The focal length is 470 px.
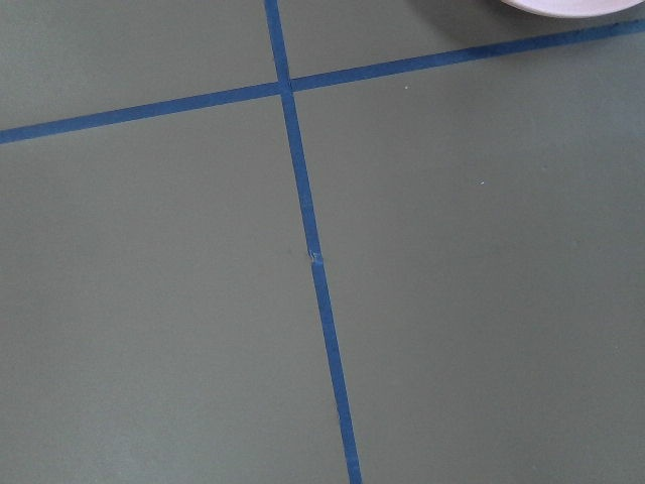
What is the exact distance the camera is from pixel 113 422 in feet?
1.238

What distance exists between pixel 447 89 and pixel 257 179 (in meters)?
0.165

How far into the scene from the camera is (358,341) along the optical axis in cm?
37.7

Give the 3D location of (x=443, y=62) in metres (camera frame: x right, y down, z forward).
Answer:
(0.094, -0.142, 0.364)

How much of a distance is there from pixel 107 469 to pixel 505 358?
33.5 cm

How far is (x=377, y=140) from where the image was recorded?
1.207 ft

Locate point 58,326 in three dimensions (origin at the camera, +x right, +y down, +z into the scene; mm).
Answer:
(-210, 65, 372)

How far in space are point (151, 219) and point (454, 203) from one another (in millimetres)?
239

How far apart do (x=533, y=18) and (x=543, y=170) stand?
0.118 meters

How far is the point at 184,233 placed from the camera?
37.0 centimetres

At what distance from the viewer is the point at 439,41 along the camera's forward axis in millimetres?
364

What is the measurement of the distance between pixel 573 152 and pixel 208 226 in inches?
11.61

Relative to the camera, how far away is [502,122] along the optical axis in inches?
14.50

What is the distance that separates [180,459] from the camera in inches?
14.95

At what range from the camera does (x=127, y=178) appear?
36.7 cm

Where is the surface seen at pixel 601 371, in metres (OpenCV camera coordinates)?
(0.227, 0.103, 0.381)

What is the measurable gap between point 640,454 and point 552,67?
1.064 ft

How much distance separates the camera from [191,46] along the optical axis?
36.2cm
